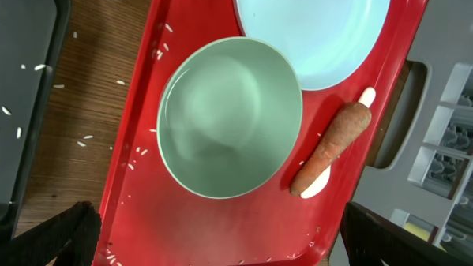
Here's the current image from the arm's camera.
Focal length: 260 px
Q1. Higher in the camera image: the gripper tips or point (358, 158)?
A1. Point (358, 158) is higher in the camera image.

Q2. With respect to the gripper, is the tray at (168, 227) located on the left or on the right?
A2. Left, I think.

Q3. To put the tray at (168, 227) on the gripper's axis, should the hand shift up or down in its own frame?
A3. Move down.

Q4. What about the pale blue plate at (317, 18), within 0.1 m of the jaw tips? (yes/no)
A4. No.

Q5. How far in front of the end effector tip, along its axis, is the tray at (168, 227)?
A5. Approx. 0.101 m.

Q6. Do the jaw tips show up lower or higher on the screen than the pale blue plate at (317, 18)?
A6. The jaw tips are lower in the photo.

